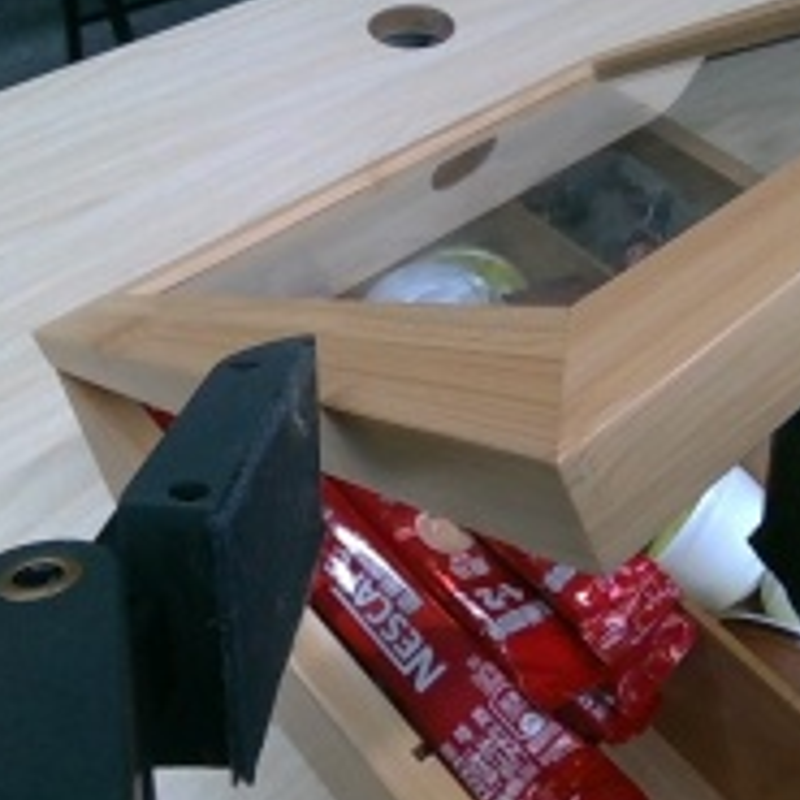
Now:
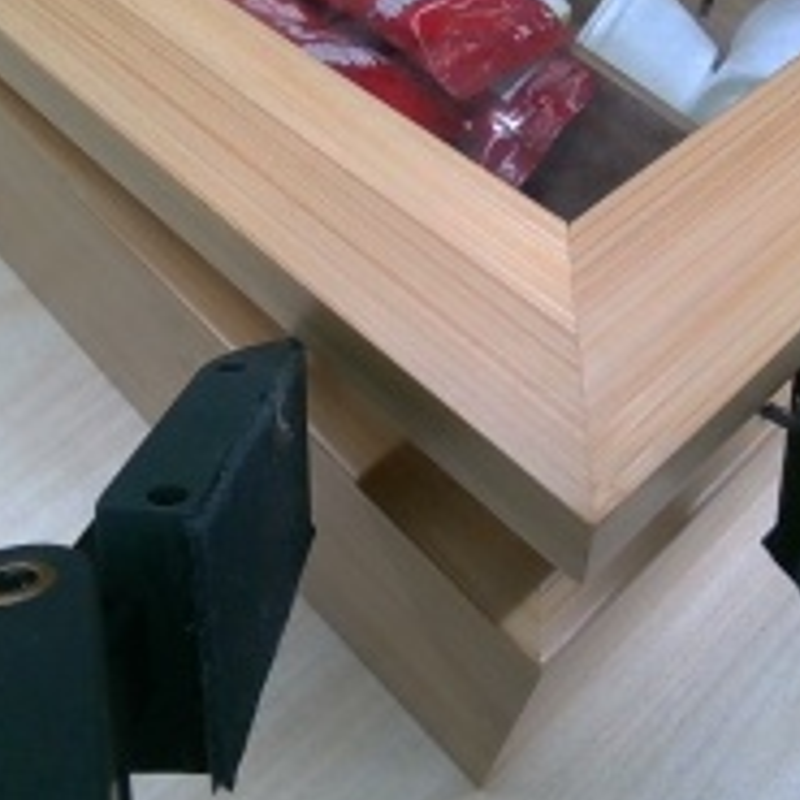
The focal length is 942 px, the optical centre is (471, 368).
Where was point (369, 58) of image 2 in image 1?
[539, 613]
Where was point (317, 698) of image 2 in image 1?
out of view
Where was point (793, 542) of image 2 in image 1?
on the gripper
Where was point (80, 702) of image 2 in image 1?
on the gripper
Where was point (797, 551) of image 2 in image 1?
on the gripper
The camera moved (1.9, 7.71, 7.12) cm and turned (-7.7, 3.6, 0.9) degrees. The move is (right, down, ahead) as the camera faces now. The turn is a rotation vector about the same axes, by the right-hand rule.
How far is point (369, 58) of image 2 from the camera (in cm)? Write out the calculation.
Match in image 1: (539, 613)
Lens distortion: small
Corrected for the turn = (539, 613) rotated by (7.7, -3.6, -0.9) degrees = (481, 481)
Disparity in y = 481 - 58 = 423 px
Pixels from centre = 481 - 368 = 113 px
Depth = (focal length * move down - pixels from centre * move ahead) / disparity = (942 * 7.71 - 113 * 7.12) / 423 = (7262.82 - 804.56) / 423 = 6458.26 / 423 = 15.3 cm
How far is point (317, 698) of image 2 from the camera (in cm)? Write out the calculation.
Match in image 1: out of view, so can't triangulate
Depth ≈ 16.9 cm
